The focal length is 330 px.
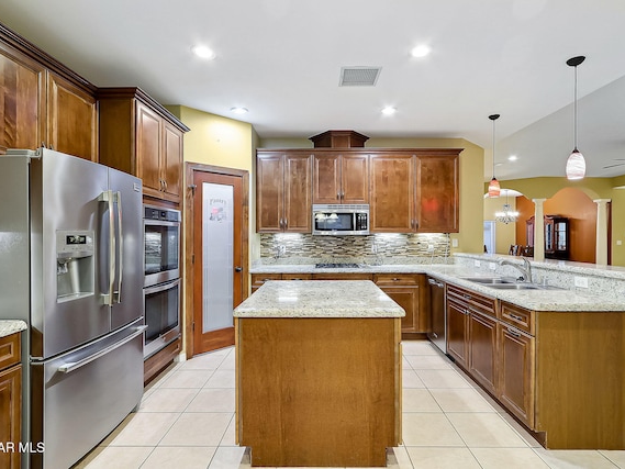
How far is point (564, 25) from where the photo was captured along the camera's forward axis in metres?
2.15

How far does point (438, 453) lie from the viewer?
2.01 m

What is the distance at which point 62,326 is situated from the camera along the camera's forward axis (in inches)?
71.0

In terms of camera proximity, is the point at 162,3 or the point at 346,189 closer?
the point at 162,3

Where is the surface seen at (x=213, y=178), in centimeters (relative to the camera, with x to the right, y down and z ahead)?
(-111, -64, 380)

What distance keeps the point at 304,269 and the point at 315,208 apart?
814mm

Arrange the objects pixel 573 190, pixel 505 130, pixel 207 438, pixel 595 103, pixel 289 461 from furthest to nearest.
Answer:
pixel 573 190
pixel 505 130
pixel 595 103
pixel 207 438
pixel 289 461

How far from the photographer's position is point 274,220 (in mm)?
4372

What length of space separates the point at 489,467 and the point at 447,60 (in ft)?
9.24

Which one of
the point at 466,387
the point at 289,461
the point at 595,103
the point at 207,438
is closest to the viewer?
the point at 289,461

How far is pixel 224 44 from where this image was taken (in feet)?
8.08

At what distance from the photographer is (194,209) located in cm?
363

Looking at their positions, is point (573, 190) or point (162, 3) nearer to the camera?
point (162, 3)

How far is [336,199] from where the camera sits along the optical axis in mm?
4365

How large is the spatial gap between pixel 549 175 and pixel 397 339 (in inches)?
328

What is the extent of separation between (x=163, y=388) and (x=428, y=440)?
7.26 feet

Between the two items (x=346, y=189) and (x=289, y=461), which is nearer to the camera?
(x=289, y=461)

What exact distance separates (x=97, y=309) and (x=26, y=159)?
90 cm

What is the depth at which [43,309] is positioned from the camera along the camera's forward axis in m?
1.72

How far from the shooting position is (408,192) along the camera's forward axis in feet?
14.3

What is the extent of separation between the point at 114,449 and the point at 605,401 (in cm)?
304

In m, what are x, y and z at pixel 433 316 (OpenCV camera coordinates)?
(1.43, 0.97, 3.90)

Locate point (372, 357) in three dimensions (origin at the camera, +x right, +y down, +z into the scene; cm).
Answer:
(34, 68, 184)
